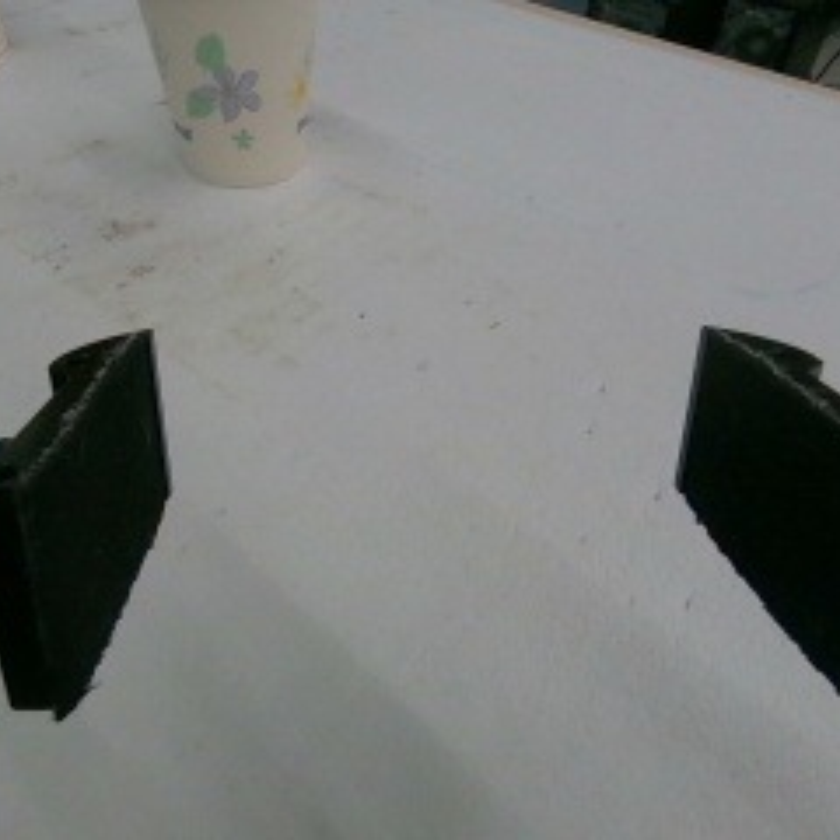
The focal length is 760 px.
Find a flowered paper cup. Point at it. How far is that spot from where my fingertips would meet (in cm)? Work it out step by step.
Where the fingertips would meet: pixel (423, 463), depth ≈ 11.2 cm
Flowered paper cup: pixel (232, 43), depth ≈ 27.1 cm
Ahead = object depth − fingertip depth = 27.1 − 11.2 = 15.9 cm
Right of the fingertips ≈ -5.6 cm
Down from the fingertips ≈ -14.1 cm
Distance = √(ahead² + right² + down²) = √(15.9² + (-5.6)² + (-14.1)²) = 22.0 cm
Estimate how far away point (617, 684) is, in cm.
16.8
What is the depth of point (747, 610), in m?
0.18
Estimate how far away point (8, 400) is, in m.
0.23
